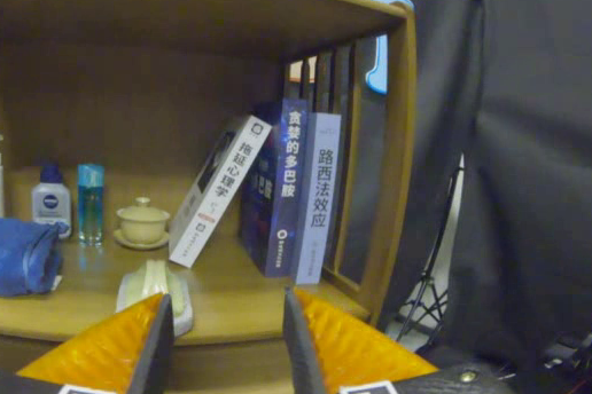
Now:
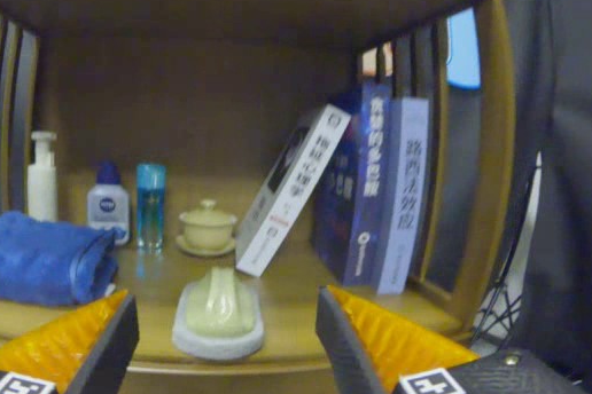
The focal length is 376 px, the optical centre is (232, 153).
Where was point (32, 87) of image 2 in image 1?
out of view
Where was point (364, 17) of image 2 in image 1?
[290, 35]
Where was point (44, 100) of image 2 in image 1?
out of view
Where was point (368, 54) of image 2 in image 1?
[295, 65]
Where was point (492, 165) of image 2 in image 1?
[393, 175]
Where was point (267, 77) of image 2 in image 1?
[199, 83]
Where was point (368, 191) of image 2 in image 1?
[285, 193]
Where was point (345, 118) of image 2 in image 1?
[267, 127]
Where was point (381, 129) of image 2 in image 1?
[298, 139]
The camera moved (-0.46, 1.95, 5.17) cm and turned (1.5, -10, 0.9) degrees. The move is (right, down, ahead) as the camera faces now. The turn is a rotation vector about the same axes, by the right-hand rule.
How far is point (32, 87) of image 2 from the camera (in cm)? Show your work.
Match in image 1: out of view, so can't triangulate
Depth by eye ≈ 54.1 cm
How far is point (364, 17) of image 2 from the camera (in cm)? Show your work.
Match in image 1: (290, 35)
Lens distortion: too large to triangulate
Depth by eye ≈ 43.0 cm
